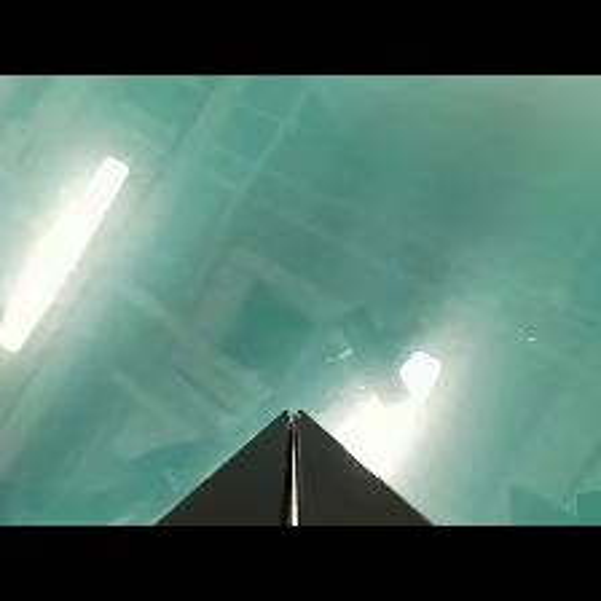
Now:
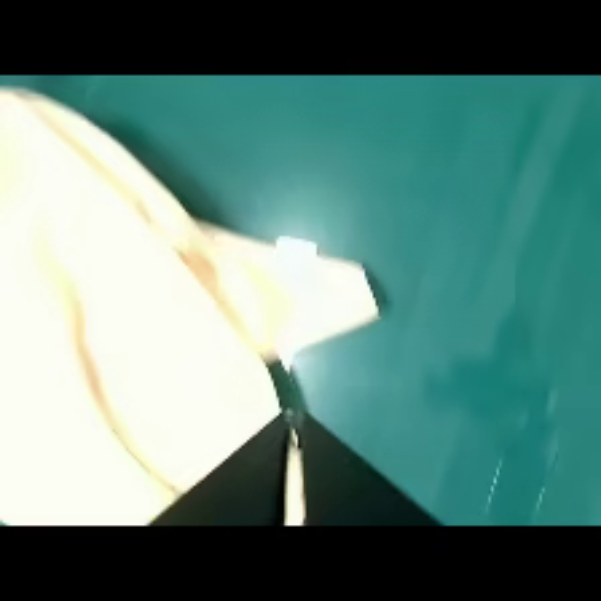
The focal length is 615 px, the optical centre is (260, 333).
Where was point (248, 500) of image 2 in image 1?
on the gripper
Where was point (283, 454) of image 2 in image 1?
on the gripper
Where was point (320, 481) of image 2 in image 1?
on the gripper
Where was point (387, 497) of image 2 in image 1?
on the gripper
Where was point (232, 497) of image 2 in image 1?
on the gripper
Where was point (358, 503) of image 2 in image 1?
on the gripper
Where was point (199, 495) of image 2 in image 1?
on the gripper
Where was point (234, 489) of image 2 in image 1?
on the gripper
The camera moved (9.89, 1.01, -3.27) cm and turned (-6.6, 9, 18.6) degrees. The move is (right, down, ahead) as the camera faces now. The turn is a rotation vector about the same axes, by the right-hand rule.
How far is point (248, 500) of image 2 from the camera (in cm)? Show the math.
Same point in image 1: it moves with the camera, so can't triangulate
Estimated depth ≈ 11.4 cm
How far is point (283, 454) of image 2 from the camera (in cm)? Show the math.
Same point in image 1: it moves with the camera, so can't triangulate
Estimated depth ≈ 13.7 cm
